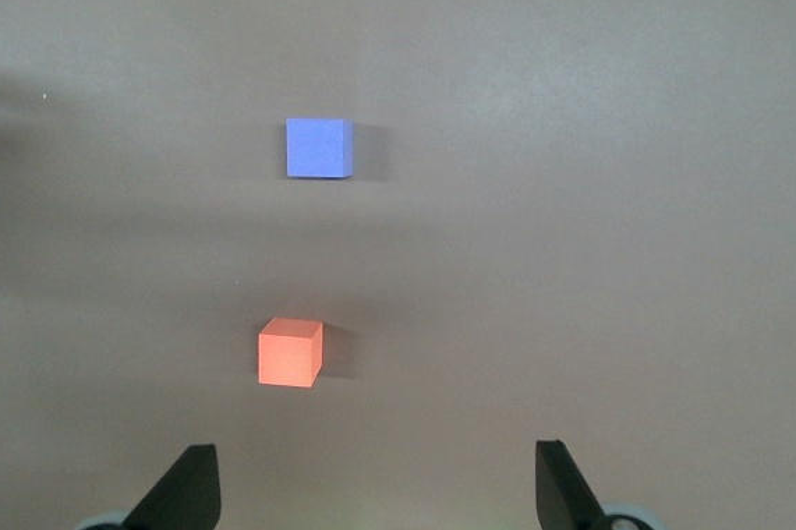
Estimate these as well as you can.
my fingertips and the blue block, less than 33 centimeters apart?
Nope
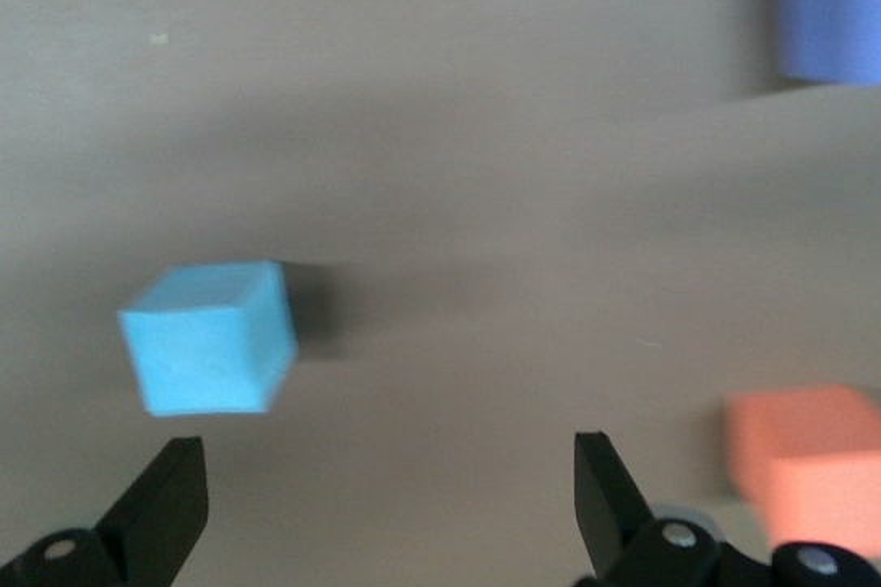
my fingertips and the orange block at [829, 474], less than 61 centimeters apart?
Yep
